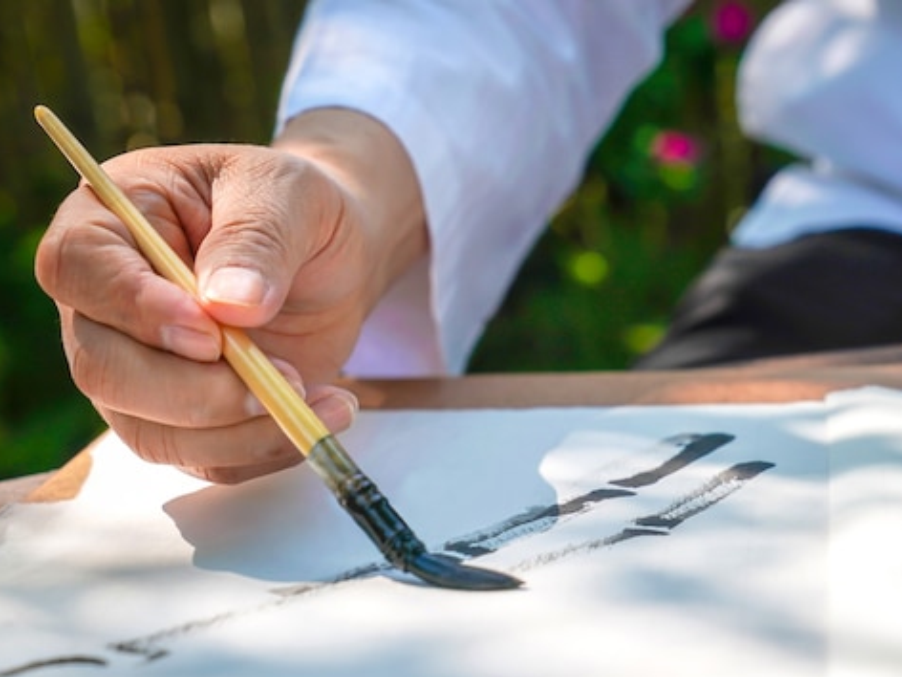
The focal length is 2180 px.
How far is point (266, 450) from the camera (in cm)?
71.8
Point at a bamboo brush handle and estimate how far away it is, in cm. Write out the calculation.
Pixel: (184, 278)
Endpoints: (39, 106), (314, 442)
Span in the image = sqrt((314 - 39)**2 + (442 - 106)**2) = 434 px
Actual span ~ 13.8 cm
Distance from the camera = focal length * actual span / span in the image = 2180 * 13.8 / 434 = 69.3 cm
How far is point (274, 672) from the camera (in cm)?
59.7
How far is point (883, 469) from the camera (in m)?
0.693
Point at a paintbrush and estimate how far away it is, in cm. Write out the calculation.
Pixel: (283, 400)
Endpoints: (35, 113), (451, 588)
Span in the image = sqrt((451 - 35)**2 + (588 - 113)**2) = 631 px
Actual span ~ 19.5 cm
Distance from the camera = focal length * actual span / span in the image = 2180 * 19.5 / 631 = 67.4 cm
